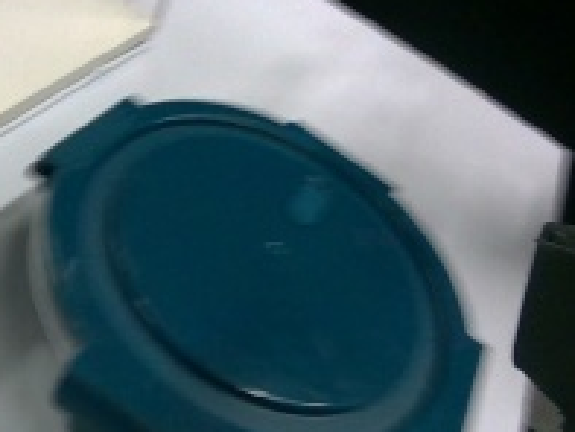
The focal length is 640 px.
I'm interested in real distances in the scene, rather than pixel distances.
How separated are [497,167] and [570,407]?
1.292 feet

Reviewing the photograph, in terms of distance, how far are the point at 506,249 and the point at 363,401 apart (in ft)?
0.800

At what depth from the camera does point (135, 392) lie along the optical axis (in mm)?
151

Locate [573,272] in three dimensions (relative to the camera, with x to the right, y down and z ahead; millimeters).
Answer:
(35, 7, 89)

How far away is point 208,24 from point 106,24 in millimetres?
95

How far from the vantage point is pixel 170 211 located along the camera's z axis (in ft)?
0.640

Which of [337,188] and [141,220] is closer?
[141,220]

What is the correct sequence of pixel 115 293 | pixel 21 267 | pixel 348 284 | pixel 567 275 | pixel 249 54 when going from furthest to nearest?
1. pixel 249 54
2. pixel 21 267
3. pixel 348 284
4. pixel 115 293
5. pixel 567 275

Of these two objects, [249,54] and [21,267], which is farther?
[249,54]

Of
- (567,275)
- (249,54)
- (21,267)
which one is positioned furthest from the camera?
(249,54)

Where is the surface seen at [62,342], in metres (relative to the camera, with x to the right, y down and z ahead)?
(-0.059, 0.034, 0.159)

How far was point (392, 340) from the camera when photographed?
0.668 ft

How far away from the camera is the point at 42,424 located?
20.2 cm

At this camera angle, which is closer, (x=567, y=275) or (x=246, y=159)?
(x=567, y=275)

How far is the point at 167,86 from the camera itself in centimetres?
36.0

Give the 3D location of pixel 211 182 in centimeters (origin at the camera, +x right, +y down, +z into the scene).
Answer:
(-2.6, -1.1, 21.4)

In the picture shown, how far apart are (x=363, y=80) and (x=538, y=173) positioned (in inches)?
5.45

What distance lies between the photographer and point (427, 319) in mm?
220

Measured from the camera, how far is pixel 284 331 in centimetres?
18.6

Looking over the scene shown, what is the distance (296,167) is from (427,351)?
3.08 inches

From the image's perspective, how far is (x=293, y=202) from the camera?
0.737ft

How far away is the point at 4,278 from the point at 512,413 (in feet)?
0.769

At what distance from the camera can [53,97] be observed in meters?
0.305
